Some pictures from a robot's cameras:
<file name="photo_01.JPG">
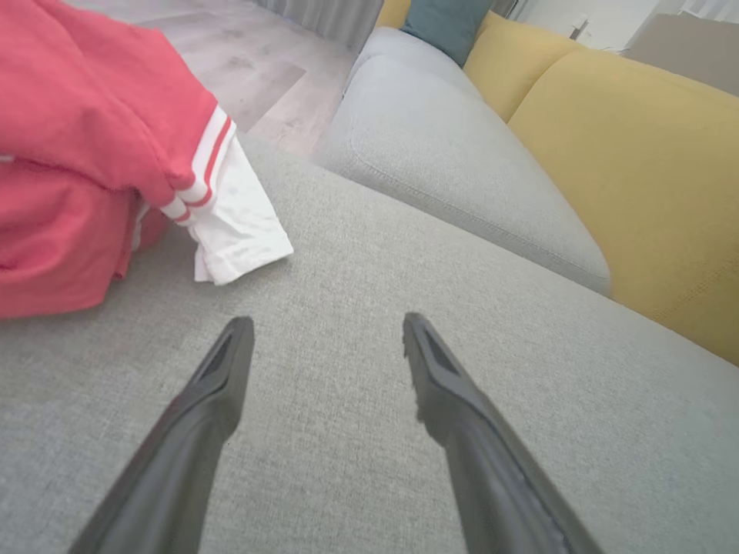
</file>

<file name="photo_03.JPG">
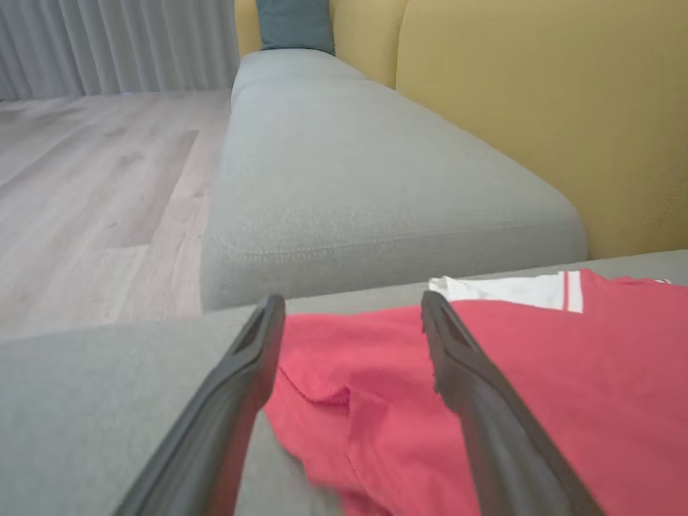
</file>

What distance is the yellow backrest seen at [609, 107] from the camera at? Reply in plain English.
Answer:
19.5 in or so.
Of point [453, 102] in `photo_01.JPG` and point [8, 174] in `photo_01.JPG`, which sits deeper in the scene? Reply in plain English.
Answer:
My answer is point [453, 102] in `photo_01.JPG`.
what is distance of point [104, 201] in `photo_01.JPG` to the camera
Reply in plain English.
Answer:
That's 5.7 in.
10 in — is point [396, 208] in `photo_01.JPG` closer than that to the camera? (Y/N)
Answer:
N.
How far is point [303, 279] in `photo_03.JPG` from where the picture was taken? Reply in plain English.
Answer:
Point [303, 279] in `photo_03.JPG` sits about 16.5 in away.
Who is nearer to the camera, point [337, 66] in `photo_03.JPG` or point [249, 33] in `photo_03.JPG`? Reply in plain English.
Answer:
Closer: point [337, 66] in `photo_03.JPG`
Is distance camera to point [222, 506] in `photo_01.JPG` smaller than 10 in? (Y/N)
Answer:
Y.
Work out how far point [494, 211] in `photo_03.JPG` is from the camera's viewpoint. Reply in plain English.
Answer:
Close to 18.6 in.
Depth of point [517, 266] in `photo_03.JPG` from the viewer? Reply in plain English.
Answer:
Roughly 18.5 in.
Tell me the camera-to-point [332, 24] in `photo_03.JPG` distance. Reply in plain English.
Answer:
Depth: 87.8 in.
